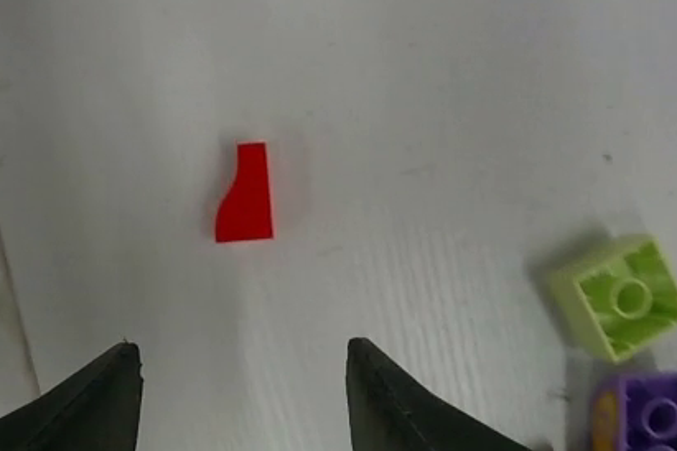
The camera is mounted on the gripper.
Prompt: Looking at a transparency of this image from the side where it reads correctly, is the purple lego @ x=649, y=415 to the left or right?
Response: right

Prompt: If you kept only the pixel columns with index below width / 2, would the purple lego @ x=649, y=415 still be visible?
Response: no

